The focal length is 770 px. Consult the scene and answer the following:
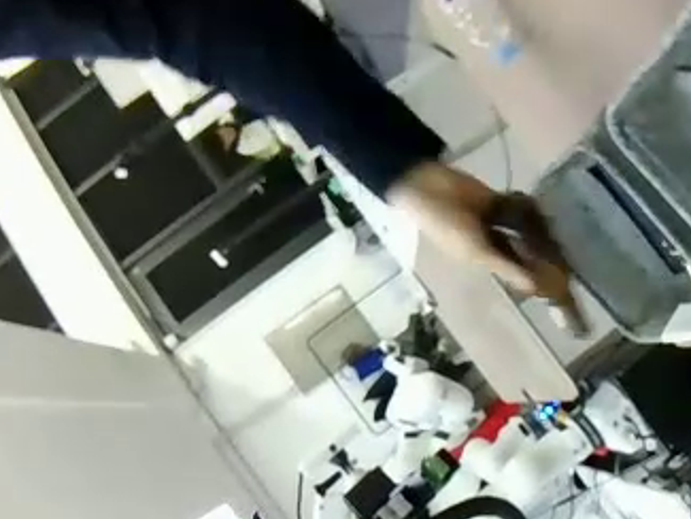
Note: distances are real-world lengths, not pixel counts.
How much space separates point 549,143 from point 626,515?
5.768 feet

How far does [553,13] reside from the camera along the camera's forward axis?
756 mm

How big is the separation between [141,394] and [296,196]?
2010mm

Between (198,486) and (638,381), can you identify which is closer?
(638,381)

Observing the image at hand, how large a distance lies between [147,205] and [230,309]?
3.501ft

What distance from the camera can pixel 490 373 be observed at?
2589mm

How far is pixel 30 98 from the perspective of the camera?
5.961m

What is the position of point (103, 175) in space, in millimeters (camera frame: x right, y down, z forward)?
(-1938, -690, 5983)

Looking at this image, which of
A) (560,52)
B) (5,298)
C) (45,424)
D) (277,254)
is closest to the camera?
(560,52)

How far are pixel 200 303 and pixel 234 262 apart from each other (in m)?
0.414

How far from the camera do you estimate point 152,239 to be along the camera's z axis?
6007 mm

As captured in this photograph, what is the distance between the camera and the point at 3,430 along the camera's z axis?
10.442 ft

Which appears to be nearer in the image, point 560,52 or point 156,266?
point 560,52

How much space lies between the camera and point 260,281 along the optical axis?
20.419 ft

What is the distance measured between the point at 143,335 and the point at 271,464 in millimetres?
1494

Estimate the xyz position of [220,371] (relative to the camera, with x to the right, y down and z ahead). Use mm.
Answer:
(-1021, 879, 6154)

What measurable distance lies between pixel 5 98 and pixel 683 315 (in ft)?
19.631

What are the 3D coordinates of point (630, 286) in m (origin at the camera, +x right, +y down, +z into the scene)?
(0.328, 0.027, 0.855)

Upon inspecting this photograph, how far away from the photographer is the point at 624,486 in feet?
6.982

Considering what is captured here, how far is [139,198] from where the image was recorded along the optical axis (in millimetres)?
6010

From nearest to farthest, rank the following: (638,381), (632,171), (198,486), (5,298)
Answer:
1. (632,171)
2. (638,381)
3. (198,486)
4. (5,298)

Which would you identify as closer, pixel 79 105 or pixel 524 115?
pixel 524 115

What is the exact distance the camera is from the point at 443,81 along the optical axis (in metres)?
2.198
